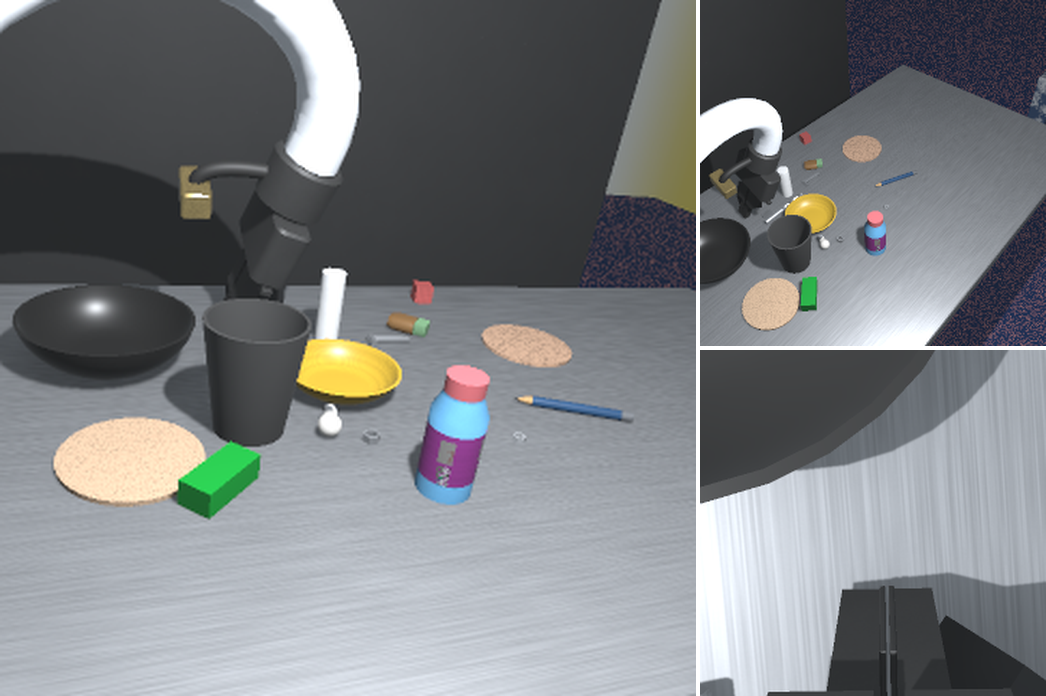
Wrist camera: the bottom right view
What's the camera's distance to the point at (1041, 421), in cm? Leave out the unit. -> 15.5
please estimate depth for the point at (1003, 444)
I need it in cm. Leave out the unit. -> 15.2
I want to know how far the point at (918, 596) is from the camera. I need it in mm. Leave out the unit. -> 133
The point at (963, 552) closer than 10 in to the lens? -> Yes
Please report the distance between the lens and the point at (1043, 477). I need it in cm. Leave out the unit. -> 15.7
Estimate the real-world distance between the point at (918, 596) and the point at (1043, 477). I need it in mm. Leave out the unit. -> 60
